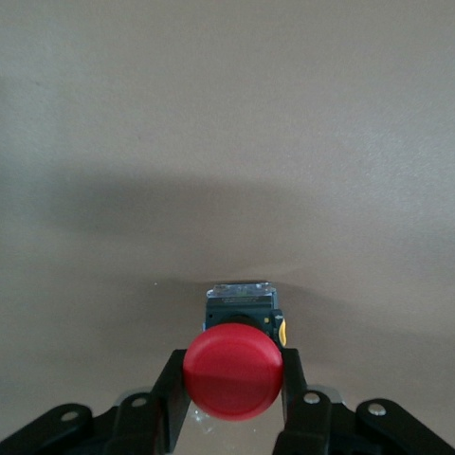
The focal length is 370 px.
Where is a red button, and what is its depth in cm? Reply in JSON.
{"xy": [233, 364], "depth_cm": 13.3}
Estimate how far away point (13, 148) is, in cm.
20.8
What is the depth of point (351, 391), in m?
0.225
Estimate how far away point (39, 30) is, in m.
0.199
